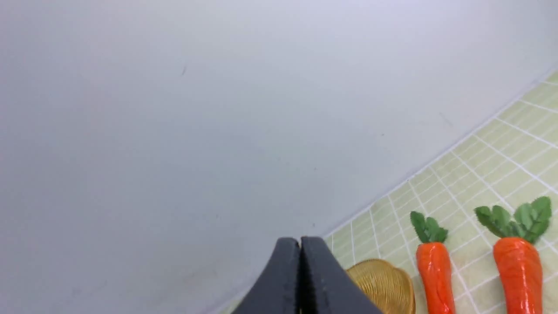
Along the camera's viewing axis, the spot at pixel 392,237 is 647 millimeters out.
Between the spot at pixel 102,289 and the carrots at 436,275, the one closer to the camera is the carrots at 436,275.
Taking depth into account, the carrots at 436,275 and the spot at pixel 224,295 are 500 millimeters apart.
Along the optical axis, the spot at pixel 217,69 is offset behind the spot at pixel 425,222 by 99 millimeters.
Measured from the camera, the closer of the spot at pixel 224,295 and the spot at pixel 256,134 is the spot at pixel 256,134.
